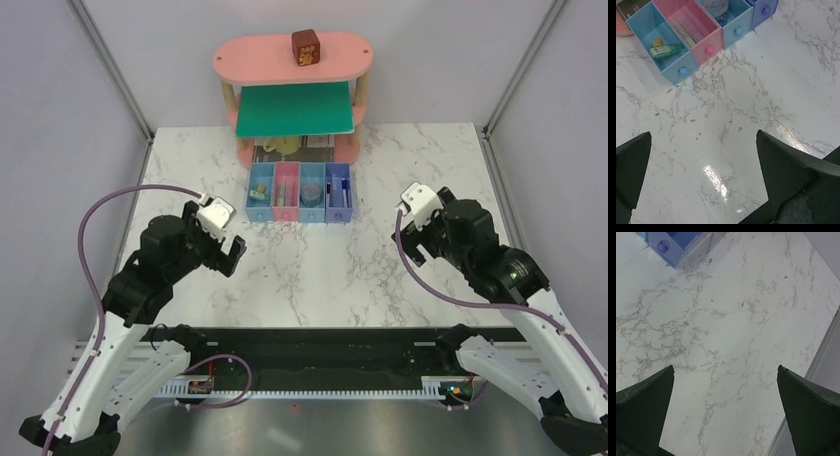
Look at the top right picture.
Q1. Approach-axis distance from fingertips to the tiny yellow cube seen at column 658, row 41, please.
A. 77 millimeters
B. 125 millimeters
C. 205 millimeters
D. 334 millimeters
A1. D.

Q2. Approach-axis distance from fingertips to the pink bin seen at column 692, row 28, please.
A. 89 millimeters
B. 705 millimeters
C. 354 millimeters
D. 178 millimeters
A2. C.

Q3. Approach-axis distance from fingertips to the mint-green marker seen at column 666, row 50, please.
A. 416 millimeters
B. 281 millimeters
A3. B.

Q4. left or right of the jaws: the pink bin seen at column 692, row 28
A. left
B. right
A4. A.

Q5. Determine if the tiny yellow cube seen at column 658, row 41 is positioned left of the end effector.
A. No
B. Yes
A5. B.

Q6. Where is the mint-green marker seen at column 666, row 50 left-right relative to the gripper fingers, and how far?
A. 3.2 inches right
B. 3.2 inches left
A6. B.

